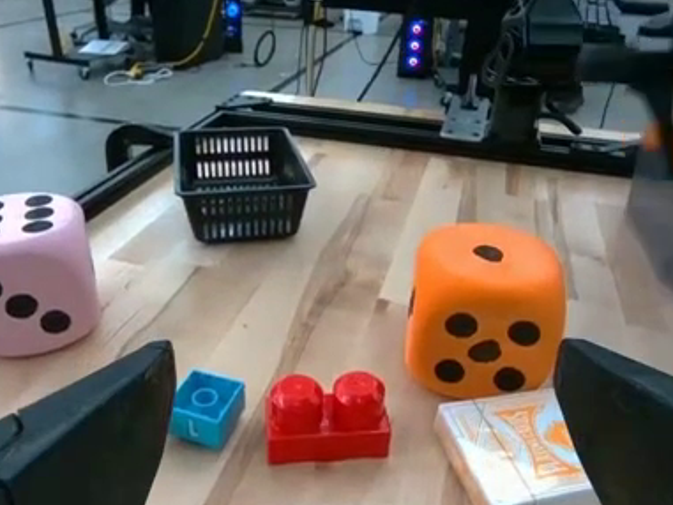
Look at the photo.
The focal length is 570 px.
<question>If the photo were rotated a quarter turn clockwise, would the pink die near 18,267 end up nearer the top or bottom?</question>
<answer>Top.</answer>
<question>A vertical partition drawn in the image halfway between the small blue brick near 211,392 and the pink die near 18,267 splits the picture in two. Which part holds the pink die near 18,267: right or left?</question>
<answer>Left.</answer>
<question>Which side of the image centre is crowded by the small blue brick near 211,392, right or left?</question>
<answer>Left.</answer>
